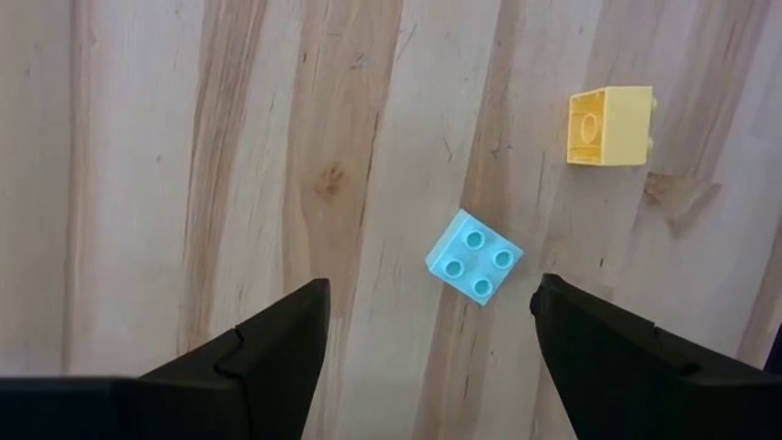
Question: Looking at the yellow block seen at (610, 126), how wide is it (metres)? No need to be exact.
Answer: 0.04 m

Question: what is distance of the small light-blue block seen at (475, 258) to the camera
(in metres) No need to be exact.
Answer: 0.18 m

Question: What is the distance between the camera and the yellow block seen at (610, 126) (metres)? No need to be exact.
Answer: 0.16 m

